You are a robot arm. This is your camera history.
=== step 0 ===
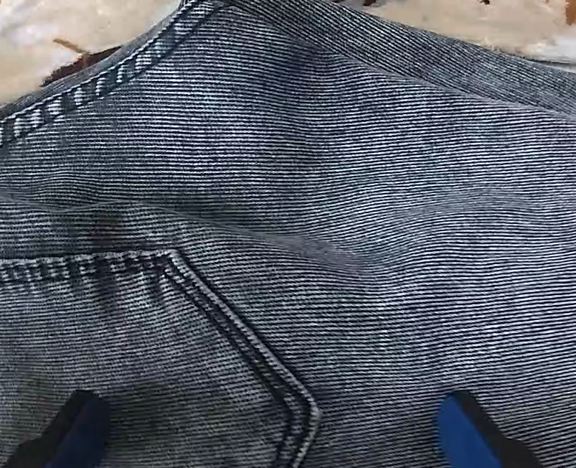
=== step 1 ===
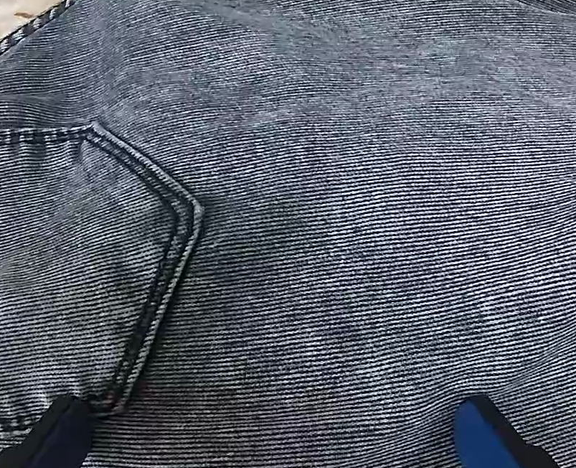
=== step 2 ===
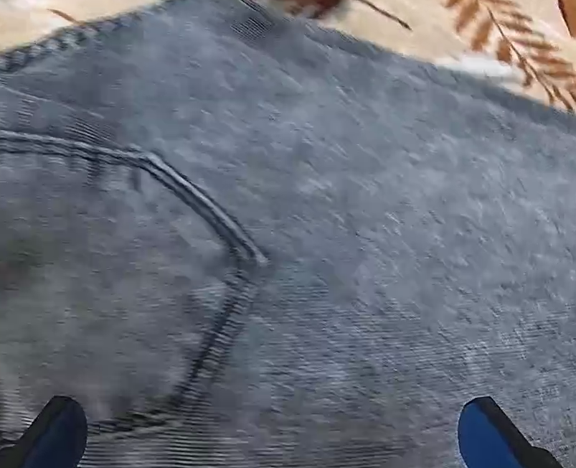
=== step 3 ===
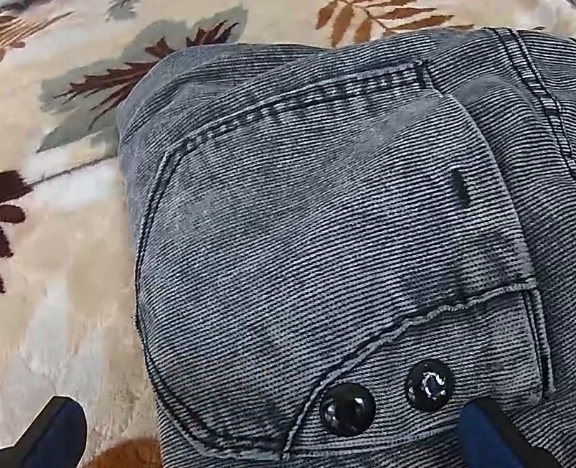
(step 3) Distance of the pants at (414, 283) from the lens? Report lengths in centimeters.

Approx. 11.0 cm.

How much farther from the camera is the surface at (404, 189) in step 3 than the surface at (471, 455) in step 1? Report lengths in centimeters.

3.3 cm.

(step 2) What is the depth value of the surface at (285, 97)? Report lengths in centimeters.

Approx. 17.3 cm.

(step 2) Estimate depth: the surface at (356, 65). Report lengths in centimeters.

Approx. 19.0 cm.

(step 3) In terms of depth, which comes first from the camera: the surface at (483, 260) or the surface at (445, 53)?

The surface at (483, 260).

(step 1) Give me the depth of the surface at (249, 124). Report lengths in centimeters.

Approx. 13.0 cm.

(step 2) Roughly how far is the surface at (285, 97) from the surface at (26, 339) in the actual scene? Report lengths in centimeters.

Approx. 13.0 cm.

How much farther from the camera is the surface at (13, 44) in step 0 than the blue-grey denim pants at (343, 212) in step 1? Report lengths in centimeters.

6.4 cm.

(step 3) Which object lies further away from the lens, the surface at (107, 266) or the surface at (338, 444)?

The surface at (107, 266).

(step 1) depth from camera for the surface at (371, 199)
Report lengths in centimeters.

Approx. 12.0 cm.

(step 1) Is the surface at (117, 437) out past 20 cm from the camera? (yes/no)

No.

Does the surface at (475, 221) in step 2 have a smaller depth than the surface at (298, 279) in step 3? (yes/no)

No.

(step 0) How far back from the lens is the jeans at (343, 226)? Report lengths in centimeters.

Approx. 12.1 cm.

